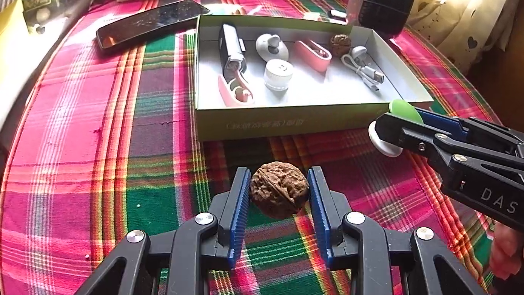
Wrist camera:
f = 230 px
Can you tell whether the walnut is broader than 10 mm? Answer yes or no. Yes.
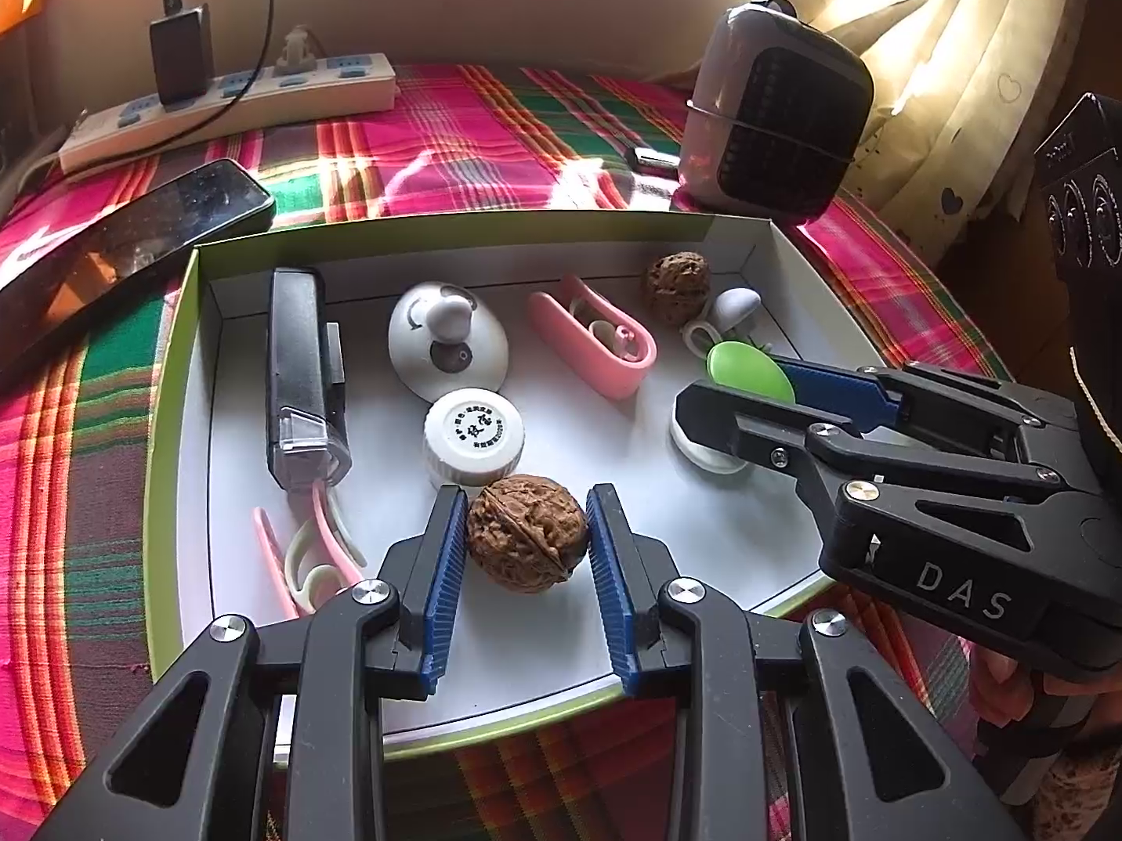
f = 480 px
Can you tell whether the white bottle cap is broader than 10 mm? Answer yes or no. Yes.
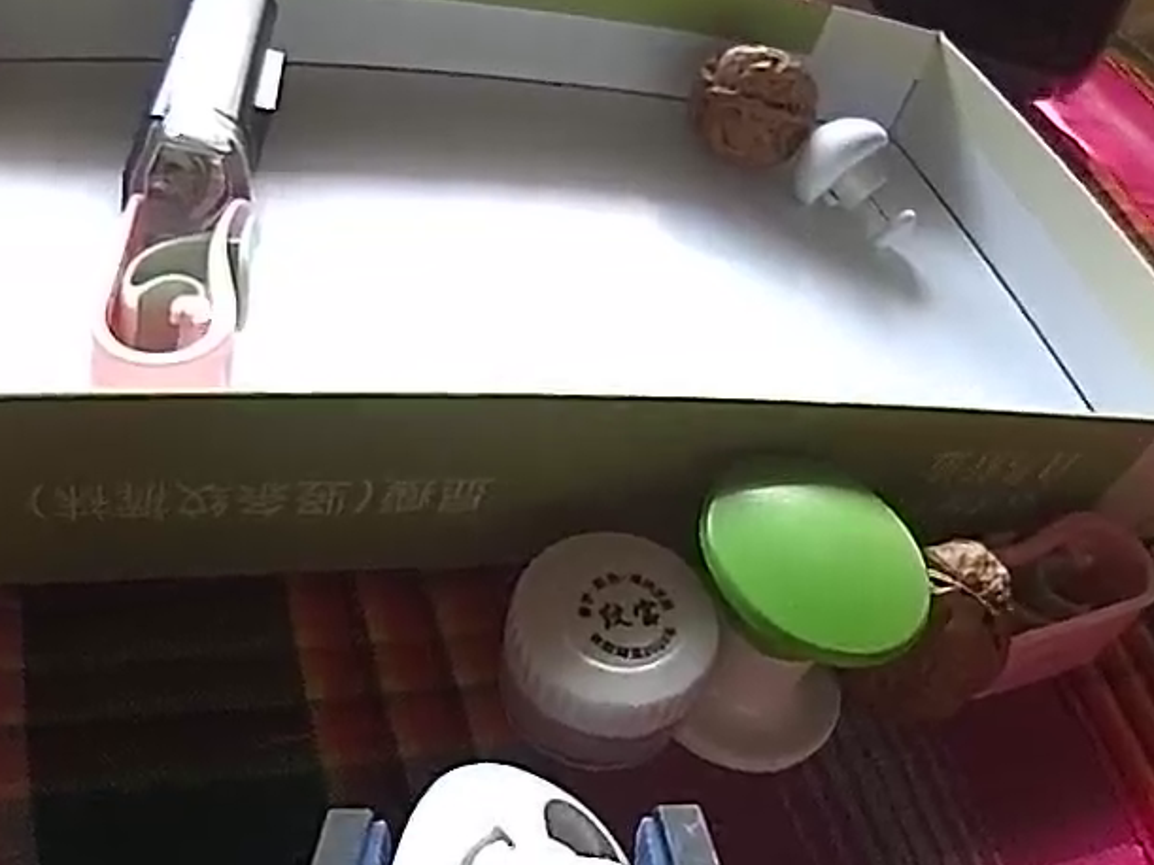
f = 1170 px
Can you tell whether the white jar is broader than 10 mm? Answer yes or no. Yes.
